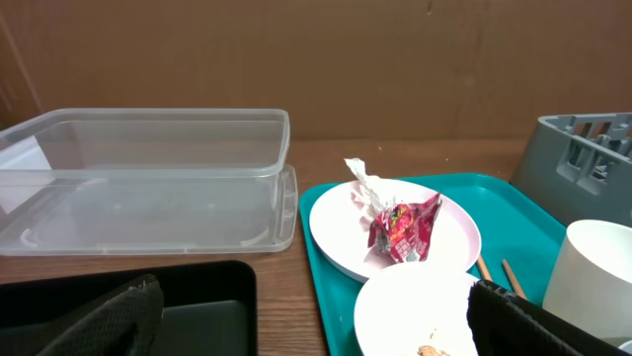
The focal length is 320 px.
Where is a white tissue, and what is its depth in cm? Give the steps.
Position in the image: (371, 196)
Edge pixels: (352, 194), (378, 177)
Size in the image = √((378 - 352)² + (194 - 177)²) = 31 px
Actual size ≈ 4.1 cm
Distance from the camera = focal length × actual size / size in the image = 320 × 4.1 / 31 = 42.3 cm
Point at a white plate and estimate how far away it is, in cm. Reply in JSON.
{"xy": [339, 228], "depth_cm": 37.2}
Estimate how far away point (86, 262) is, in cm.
32.8
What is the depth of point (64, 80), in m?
0.532
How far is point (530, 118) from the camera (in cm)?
62.4
